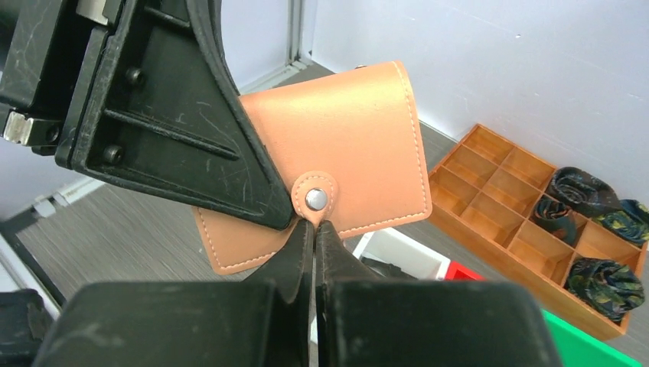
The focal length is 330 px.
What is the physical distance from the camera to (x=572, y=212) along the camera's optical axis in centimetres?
55.5

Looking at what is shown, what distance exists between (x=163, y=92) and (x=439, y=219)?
0.52 metres

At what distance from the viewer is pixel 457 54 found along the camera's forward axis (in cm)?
63.8

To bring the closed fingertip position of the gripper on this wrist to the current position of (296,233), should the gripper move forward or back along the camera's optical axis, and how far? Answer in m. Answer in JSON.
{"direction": "back", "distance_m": 0.026}

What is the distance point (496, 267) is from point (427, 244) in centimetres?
11.2

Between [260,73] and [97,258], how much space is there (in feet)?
1.87

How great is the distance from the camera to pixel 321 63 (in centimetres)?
86.9

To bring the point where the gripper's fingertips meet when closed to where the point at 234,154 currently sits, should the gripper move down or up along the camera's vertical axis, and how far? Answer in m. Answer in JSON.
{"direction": "up", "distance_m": 0.031}

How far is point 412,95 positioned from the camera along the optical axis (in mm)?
136

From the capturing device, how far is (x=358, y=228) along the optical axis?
5.72 inches

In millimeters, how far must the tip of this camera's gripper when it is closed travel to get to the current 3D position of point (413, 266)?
379

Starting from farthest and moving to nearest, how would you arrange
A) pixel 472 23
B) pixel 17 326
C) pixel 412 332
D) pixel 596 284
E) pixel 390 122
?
1. pixel 472 23
2. pixel 596 284
3. pixel 17 326
4. pixel 390 122
5. pixel 412 332

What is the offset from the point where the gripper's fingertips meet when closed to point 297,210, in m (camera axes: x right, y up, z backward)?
(-0.007, 0.009, 0.012)

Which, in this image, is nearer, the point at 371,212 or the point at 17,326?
the point at 371,212

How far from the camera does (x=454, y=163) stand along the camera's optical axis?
2.129 ft

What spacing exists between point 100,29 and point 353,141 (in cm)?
9.5

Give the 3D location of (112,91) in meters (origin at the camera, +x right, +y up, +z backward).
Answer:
(-0.069, 0.032, -0.109)

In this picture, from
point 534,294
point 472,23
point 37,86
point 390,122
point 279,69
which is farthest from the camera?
point 279,69

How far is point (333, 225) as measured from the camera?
5.35 inches

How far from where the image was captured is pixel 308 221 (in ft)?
0.45

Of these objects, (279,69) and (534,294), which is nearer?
(534,294)

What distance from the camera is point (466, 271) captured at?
0.44 meters

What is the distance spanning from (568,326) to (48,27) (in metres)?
0.55

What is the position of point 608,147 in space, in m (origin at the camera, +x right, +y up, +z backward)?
(0.498, 0.069, -0.565)

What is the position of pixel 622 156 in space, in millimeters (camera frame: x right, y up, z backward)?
(516, 54, -559)

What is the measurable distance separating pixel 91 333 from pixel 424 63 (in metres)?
0.75

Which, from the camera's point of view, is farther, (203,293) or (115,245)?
(115,245)
